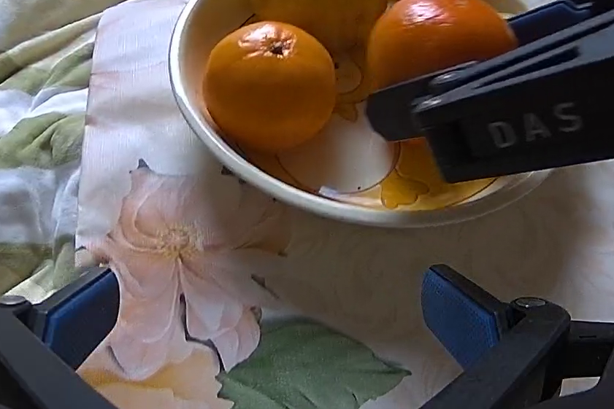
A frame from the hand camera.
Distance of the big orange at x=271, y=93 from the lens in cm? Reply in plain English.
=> Somewhere near 21.4 cm.
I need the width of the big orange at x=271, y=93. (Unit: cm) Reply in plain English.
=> That'd be about 5.5 cm.
